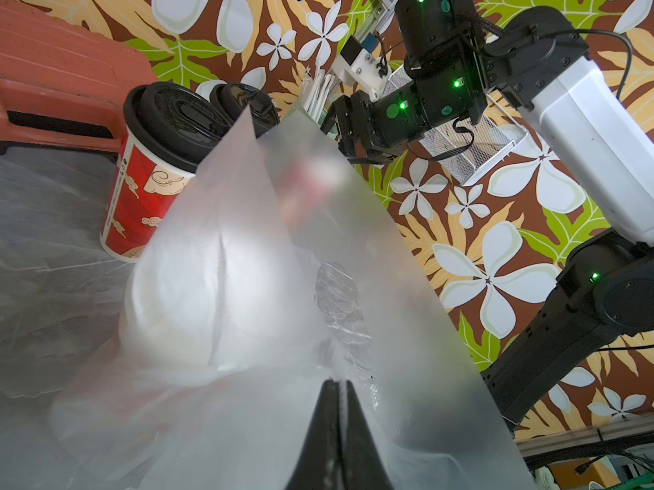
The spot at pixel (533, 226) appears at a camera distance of 59.0 centimetres.
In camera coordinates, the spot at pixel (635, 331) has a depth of 26.3 centimetres.
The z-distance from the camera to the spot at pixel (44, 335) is 24.4 centimetres.
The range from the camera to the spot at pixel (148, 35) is 46.1 centimetres.
